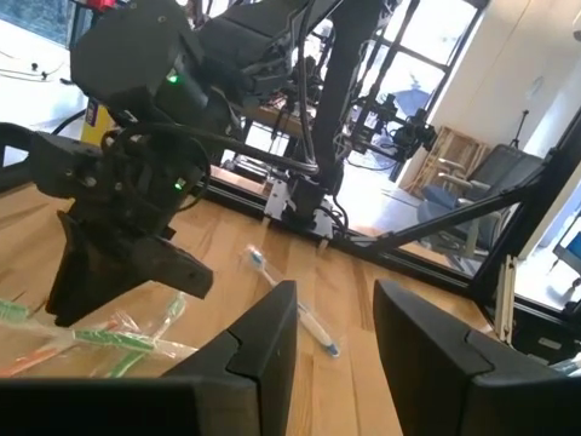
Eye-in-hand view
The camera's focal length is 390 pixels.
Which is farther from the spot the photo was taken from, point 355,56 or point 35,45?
The more distant is point 35,45.

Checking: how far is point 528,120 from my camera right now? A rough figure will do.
Roughly 408 cm from the viewpoint.

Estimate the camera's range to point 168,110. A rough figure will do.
It's 26 cm away.

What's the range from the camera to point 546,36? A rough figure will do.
Roughly 386 cm from the viewpoint.

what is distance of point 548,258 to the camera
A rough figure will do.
Maybe 399 cm.

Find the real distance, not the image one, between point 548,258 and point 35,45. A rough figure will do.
Around 583 cm.

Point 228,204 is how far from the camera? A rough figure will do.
Estimated at 68 cm.

